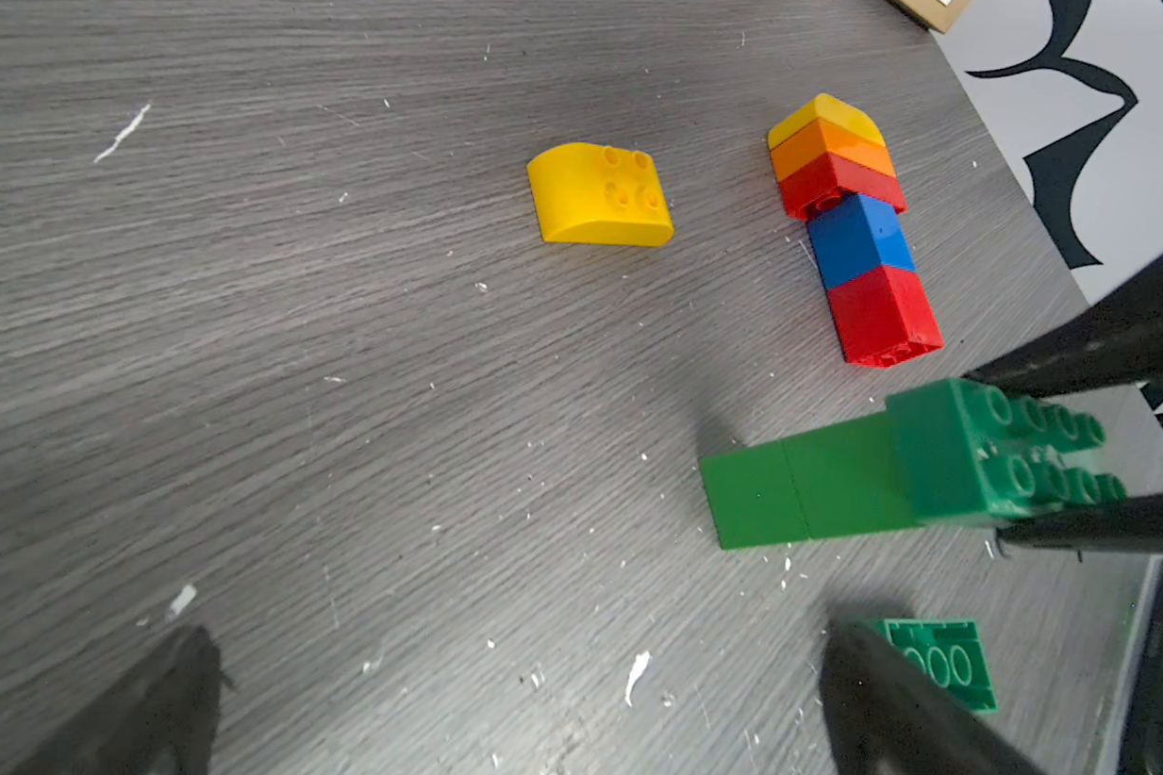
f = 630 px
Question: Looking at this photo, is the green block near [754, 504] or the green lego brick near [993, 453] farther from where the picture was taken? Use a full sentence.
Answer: Of the green block near [754, 504] and the green lego brick near [993, 453], the more distant from the viewpoint is the green block.

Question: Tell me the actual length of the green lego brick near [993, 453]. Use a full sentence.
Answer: Judging from the image, the green lego brick near [993, 453] is about 0.056 metres long.

